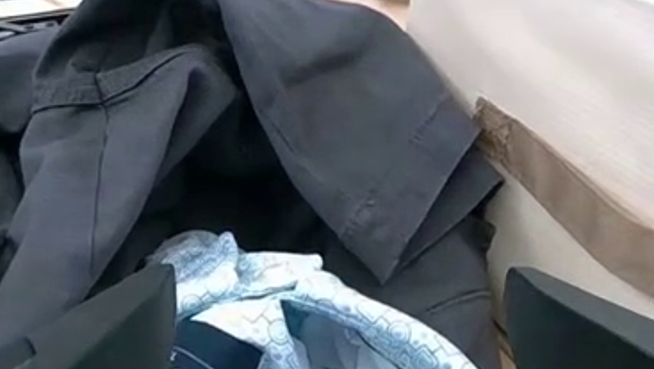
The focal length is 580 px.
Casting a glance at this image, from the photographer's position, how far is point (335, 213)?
0.246m

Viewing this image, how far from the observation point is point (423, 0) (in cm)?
30.6

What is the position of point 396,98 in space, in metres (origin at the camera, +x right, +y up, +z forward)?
(0.033, 0.041, 0.285)

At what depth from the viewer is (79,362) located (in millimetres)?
66

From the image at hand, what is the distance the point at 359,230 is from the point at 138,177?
9.4 centimetres

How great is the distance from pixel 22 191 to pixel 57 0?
50.3 centimetres

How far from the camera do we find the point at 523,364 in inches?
4.01

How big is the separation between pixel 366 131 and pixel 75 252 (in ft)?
0.448

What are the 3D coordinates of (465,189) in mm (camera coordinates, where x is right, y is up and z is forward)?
(66, -3, 282)

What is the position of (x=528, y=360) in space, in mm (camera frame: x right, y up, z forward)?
(34, -30, 100)

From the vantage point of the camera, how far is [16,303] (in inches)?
6.86

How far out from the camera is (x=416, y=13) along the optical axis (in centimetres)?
31.5

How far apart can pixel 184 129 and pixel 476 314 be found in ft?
0.513

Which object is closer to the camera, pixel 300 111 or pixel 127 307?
pixel 127 307

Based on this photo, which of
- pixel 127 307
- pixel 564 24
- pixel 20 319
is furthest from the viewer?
pixel 564 24

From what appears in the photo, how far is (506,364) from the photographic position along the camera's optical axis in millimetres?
294

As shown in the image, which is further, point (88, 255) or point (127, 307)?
point (88, 255)

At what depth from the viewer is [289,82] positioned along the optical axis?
250mm

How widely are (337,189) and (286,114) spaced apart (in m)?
0.038

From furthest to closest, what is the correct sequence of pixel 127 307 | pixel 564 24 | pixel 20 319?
1. pixel 564 24
2. pixel 20 319
3. pixel 127 307

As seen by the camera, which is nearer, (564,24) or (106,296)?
(106,296)

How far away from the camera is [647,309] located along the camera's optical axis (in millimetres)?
221

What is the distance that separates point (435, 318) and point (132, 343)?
0.201 metres
